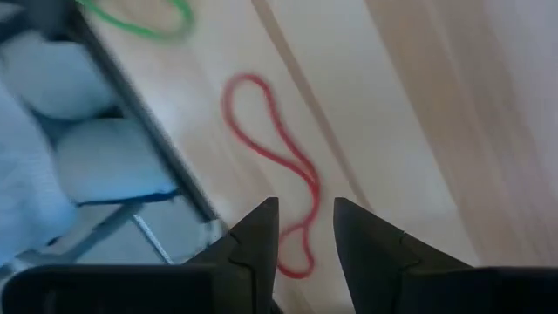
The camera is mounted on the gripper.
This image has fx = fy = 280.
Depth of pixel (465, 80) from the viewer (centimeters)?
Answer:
11.8
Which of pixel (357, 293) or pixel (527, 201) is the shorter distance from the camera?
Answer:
pixel (357, 293)
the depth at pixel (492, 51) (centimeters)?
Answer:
11.1
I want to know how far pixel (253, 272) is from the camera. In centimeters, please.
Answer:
5.8
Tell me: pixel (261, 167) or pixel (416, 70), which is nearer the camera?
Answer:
pixel (416, 70)
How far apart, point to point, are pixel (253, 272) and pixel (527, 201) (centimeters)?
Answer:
13.9
